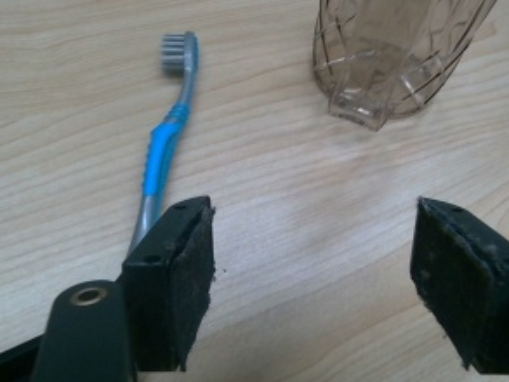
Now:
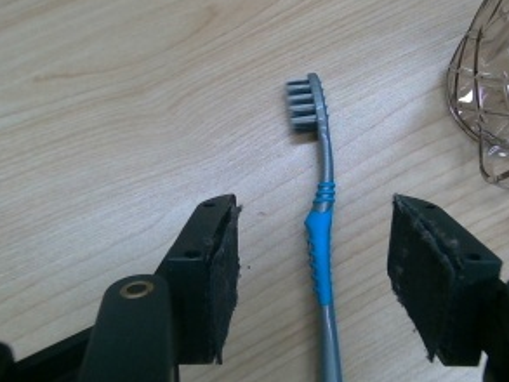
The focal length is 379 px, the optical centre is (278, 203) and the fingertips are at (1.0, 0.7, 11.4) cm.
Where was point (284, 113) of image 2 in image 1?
[160, 62]
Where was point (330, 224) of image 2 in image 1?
[174, 135]
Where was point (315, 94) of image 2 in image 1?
[187, 43]
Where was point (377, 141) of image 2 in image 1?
[243, 91]
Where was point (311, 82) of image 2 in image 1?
[187, 36]
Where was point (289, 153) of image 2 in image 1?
[156, 90]
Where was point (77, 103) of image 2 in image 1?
out of view
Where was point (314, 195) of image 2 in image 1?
[167, 112]
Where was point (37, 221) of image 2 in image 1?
out of view
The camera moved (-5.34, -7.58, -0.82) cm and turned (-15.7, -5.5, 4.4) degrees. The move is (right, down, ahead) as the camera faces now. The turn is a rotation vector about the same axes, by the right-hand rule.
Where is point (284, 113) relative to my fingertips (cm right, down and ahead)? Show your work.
Same point in image 1: (160, 62)
Lens distortion: small
With the camera's turn undone = (160, 62) rotated by (15.7, 5.5, -4.4) degrees = (168, -57)
Shift in y = -57 - 113 = -170 px
Pixels from centre = -57 - 203 = -260 px
Depth = (focal length * move down - pixels from centre * move ahead) / shift = (379 * (-7.58) - (-260) * (-0.82)) / (-170) = (-2872.82 - 213.2) / (-170) = -3086.02 / (-170) = 18.2 cm
Right of the camera = (x - centre x) * depth / focal length = (284 - 278) * 18.2 / 379 = 0.3 cm
Down from the camera = (y - centre y) * depth / focal length = (113 - 203) * 18.2 / 379 = -4.3 cm
Offset = (right, down, depth) - fingertips = (0.3, -4.3, 18.2) - (1.0, 0.7, 11.4) = (-0.7, -5.0, 6.8) cm
Between the fingers? no
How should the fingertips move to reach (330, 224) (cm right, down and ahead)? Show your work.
Same point in image 1: (174, 135)
Lens distortion: small
With the camera's turn undone = (174, 135) rotated by (15.7, 5.5, -4.4) degrees = (196, 30)
Shift in y = 30 - 224 = -194 px
Pixels from centre = 30 - 203 = -173 px
Depth = (focal length * move down - pixels from centre * move ahead) / shift = (379 * (-7.58) - (-173) * (-0.82)) / (-194) = (-2872.82 - 141.86) / (-194) = -3014.68 / (-194) = 15.5 cm
Right of the camera = (x - centre x) * depth / focal length = (330 - 278) * 15.5 / 379 = 2.1 cm
Down from the camera = (y - centre y) * depth / focal length = (224 - 203) * 15.5 / 379 = 0.9 cm
Offset = (right, down, depth) - fingertips = (2.1, 0.9, 15.5) - (1.0, 0.7, 11.4) = (1.1, 0.2, 4.1) cm
Between the fingers? no
